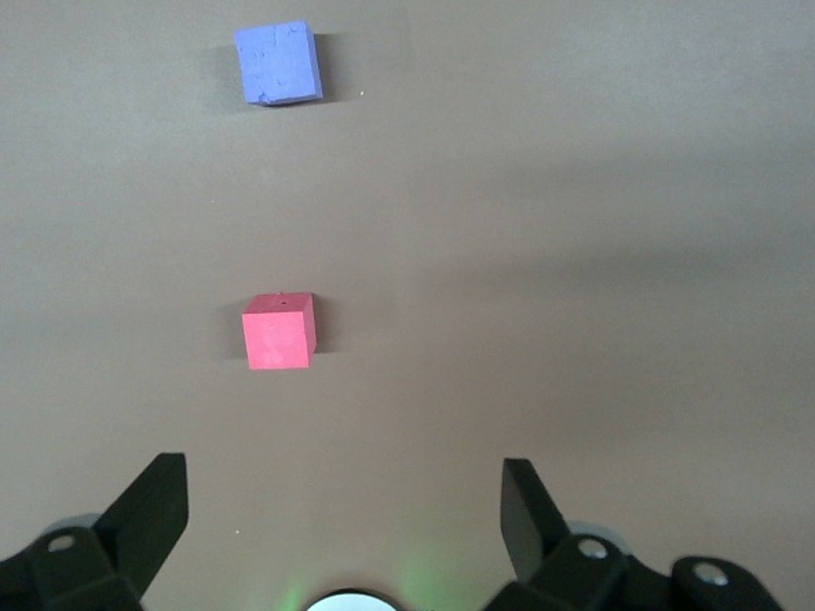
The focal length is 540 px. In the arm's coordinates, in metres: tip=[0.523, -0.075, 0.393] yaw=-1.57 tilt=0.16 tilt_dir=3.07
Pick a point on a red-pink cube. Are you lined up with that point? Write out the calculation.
Red-pink cube: at (278, 321)
Going straight down, the gripper lands at: (372, 252)
Offset right in the picture ≈ -0.090 m
Offset up in the picture ≈ -0.056 m
Picture right, in the arm's axes = (cos(yaw), sin(yaw)) = (cos(-1.57), sin(-1.57)) = (0.001, -1.000)
Picture up, in the arm's axes = (-sin(yaw), cos(yaw)) = (1.000, 0.001)
Move = offset right × picture right + offset up × picture up = -0.090 × (0.001, -1.000) + (-0.056) × (1.000, 0.001) = (-0.056, 0.090) m
Goal = tip + move = (0.523, -0.075) + (-0.056, 0.090) = (0.467, 0.015) m
Distance to move = √((-0.056)² + 0.090²) = 0.106 m
Lined up (within 0.02 m)? 0.106 ≥ 0.02, so no
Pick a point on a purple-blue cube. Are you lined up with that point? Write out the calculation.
Purple-blue cube: at (278, 52)
Going straight down, the gripper lands at: (372, 252)
Offset right in the picture ≈ -0.074 m
Offset up in the picture ≈ 0.183 m
Picture right, in the arm's axes = (cos(yaw), sin(yaw)) = (cos(-1.57), sin(-1.57)) = (0.001, -1.000)
Picture up, in the arm's axes = (-sin(yaw), cos(yaw)) = (1.000, 0.001)
Move = offset right × picture right + offset up × picture up = -0.074 × (0.001, -1.000) + 0.183 × (1.000, 0.001) = (0.183, 0.074) m
Goal = tip + move = (0.523, -0.075) + (0.183, 0.074) = (0.706, -0.001) m
Distance to move = √(0.183² + 0.074²) = 0.197 m
Lined up (within 0.02 m)? 0.197 ≥ 0.02, so no
